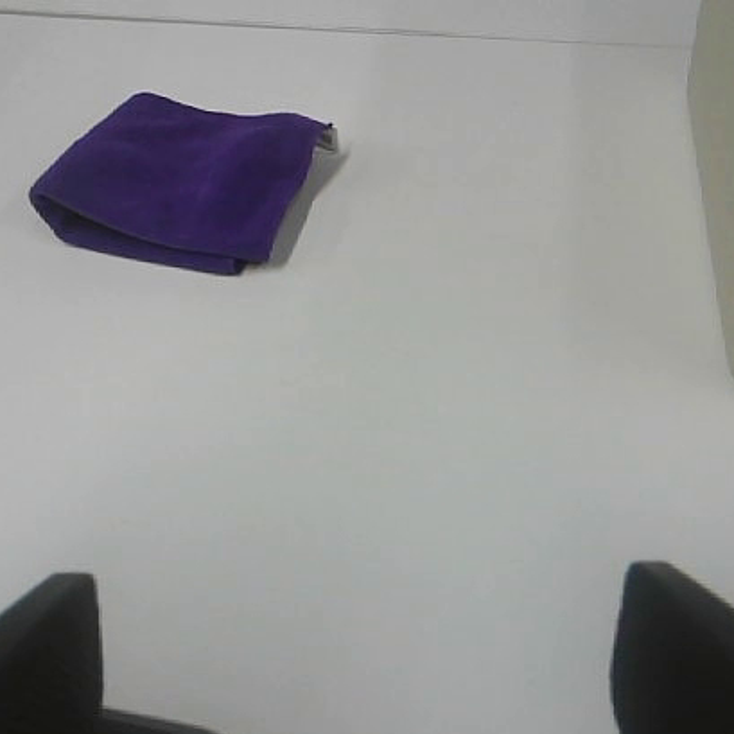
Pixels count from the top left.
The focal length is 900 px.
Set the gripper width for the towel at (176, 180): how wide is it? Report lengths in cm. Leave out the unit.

17.5

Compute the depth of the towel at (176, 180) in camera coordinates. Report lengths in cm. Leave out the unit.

61.9

